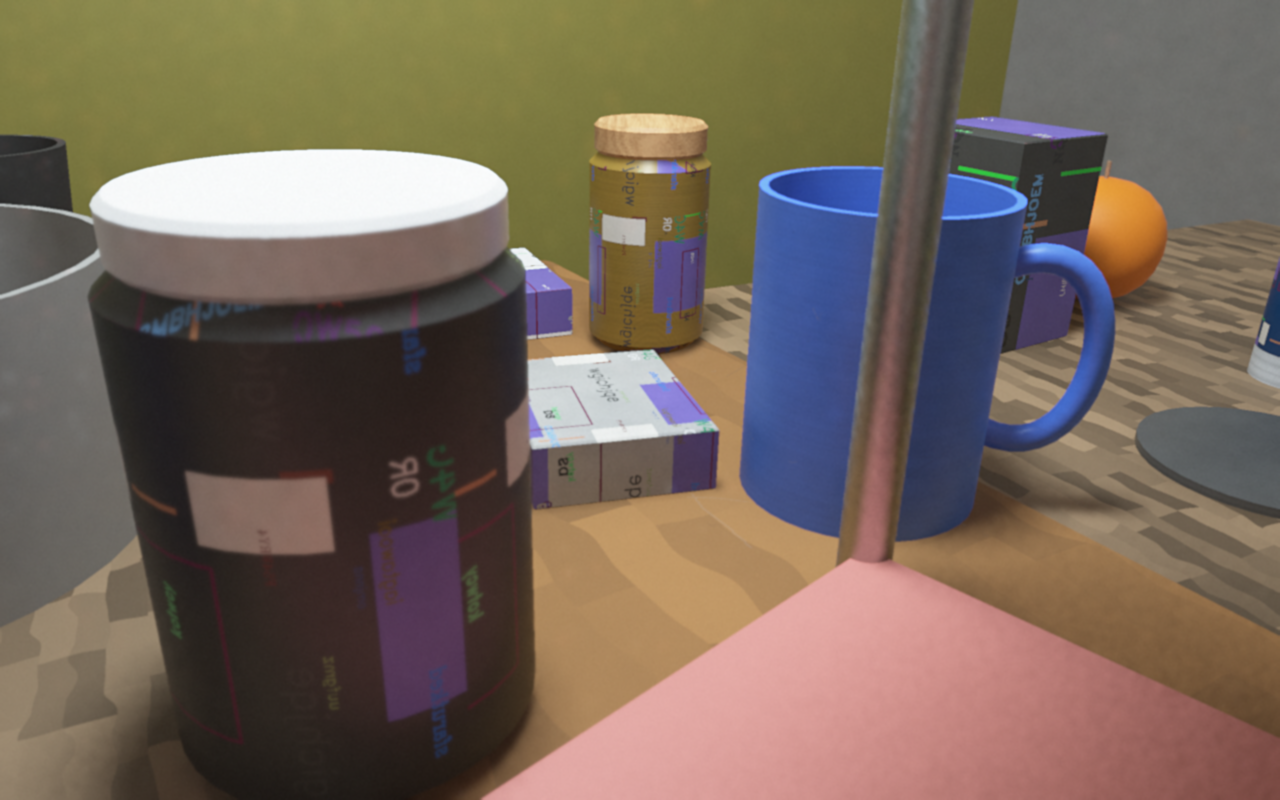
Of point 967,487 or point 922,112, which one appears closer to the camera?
point 922,112

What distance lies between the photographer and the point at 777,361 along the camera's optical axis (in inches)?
13.16

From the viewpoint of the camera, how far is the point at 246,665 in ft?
0.662

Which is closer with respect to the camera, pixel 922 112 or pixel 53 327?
pixel 922 112

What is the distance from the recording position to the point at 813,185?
14.59 inches

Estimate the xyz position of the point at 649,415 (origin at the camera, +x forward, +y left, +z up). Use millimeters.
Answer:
(370, -4, -6)

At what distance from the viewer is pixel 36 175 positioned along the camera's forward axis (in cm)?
39.2

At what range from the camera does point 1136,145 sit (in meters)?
2.978

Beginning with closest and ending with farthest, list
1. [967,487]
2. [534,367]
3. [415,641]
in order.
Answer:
1. [415,641]
2. [967,487]
3. [534,367]

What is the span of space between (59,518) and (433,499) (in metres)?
0.165

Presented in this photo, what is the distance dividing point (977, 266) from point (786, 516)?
10.8 centimetres

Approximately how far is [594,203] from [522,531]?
28.5 cm

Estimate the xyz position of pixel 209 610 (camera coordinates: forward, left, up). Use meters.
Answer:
(0.199, 0.088, -0.043)

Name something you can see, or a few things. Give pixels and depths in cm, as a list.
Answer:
- jar (648, 231): 47.2 cm

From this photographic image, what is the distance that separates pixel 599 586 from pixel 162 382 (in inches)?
6.43

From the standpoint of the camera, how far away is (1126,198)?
0.570m

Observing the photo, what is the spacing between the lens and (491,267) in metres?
0.204

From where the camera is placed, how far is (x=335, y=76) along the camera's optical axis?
76.0 cm
